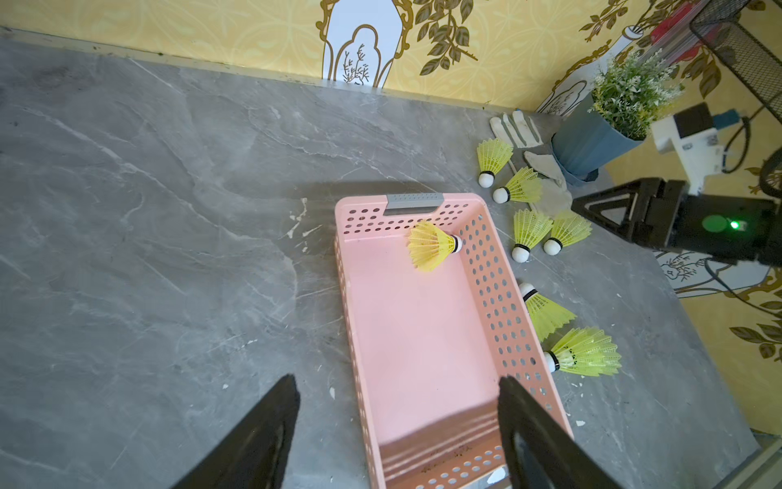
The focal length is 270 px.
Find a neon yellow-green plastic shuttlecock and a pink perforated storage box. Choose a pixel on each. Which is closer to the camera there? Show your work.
Neon yellow-green plastic shuttlecock: at (571, 228), depth ≈ 48.2 cm
Pink perforated storage box: at (441, 333), depth ≈ 36.8 cm
Compare the depths: 36.8 < 48.2
Closer: pink perforated storage box
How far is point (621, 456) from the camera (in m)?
0.38
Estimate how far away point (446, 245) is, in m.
0.38
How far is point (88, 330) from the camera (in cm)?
25.5
